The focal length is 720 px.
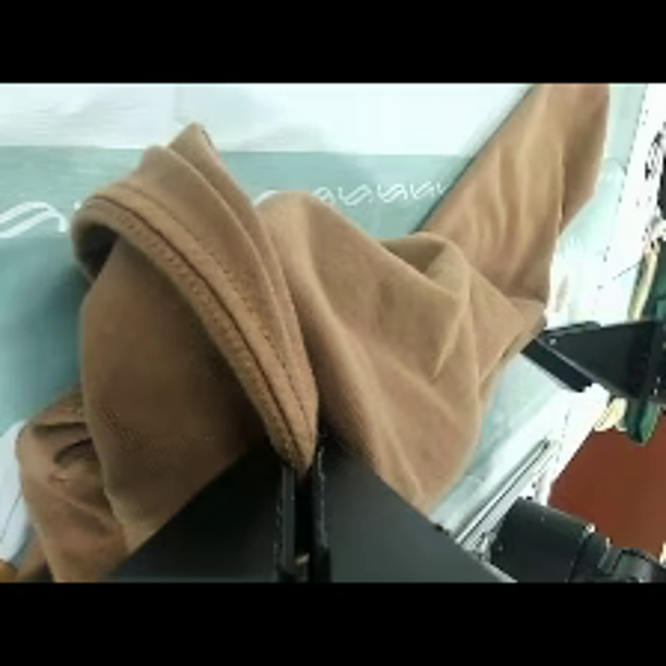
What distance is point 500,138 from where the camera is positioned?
0.433 metres

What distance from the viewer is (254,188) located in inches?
10.37

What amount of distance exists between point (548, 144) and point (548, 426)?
40.1 centimetres

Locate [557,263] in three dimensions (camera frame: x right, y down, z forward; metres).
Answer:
(0.223, -0.074, 0.644)

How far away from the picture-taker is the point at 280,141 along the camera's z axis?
0.270 metres

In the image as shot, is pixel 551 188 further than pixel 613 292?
No

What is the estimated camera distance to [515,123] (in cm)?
44.2

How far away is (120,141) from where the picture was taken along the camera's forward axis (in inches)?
8.18

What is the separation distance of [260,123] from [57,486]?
0.468 ft

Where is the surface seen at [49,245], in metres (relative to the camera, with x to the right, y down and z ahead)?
(-0.072, -0.027, 0.197)

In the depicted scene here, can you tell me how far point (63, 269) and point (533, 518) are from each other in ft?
1.892

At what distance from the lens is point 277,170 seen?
0.896ft

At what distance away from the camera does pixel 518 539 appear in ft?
2.190

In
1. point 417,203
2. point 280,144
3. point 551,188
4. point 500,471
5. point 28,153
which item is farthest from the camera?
point 500,471

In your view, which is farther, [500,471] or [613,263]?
[613,263]

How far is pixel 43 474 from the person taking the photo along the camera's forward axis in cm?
20.1

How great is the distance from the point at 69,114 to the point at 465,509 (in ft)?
1.618

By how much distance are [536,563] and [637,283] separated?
0.541 m

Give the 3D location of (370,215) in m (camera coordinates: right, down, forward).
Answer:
(0.028, -0.062, 0.341)

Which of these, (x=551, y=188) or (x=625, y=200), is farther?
(x=625, y=200)

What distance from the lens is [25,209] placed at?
7.41 inches

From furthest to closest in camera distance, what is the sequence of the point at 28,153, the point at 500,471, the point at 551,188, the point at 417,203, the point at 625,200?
the point at 625,200
the point at 500,471
the point at 551,188
the point at 417,203
the point at 28,153

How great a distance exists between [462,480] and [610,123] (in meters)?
0.375
